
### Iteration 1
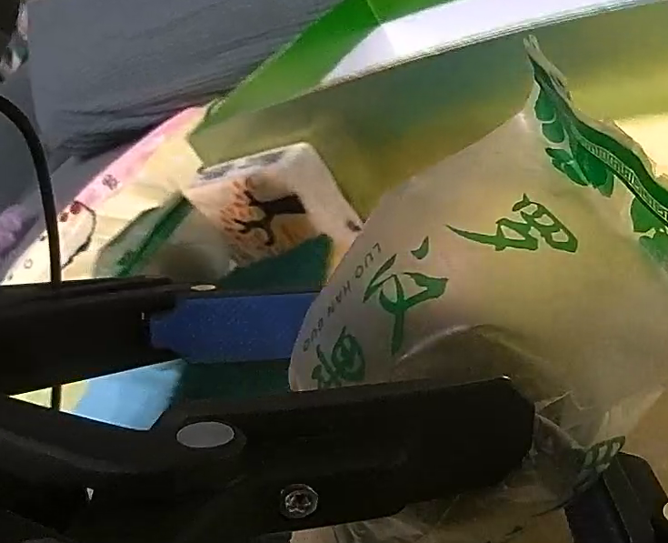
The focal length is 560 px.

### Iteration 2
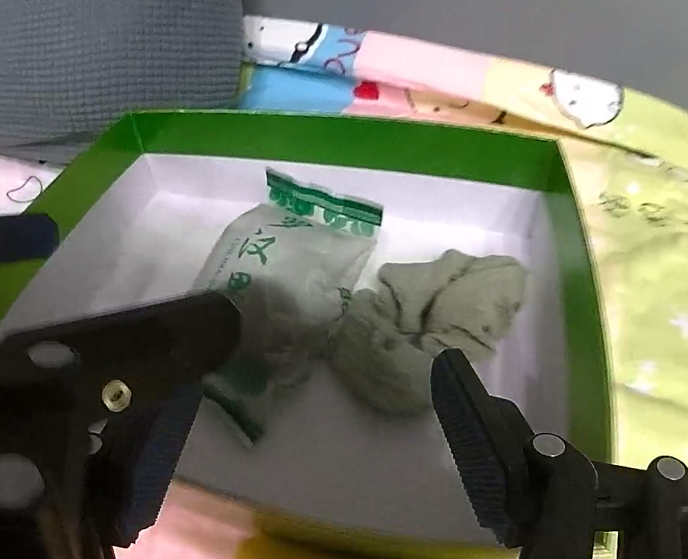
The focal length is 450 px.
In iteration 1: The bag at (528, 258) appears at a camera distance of 7 cm.
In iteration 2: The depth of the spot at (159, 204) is 30 cm.
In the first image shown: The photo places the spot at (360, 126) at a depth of 21 cm.
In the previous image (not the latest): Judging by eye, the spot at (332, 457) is 6 cm from the camera.
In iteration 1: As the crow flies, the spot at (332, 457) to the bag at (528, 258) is 4 cm.
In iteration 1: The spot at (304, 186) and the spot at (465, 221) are 15 cm apart.
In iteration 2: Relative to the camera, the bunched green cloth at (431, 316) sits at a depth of 20 cm.
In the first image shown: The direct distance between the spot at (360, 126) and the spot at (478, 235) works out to 14 cm.
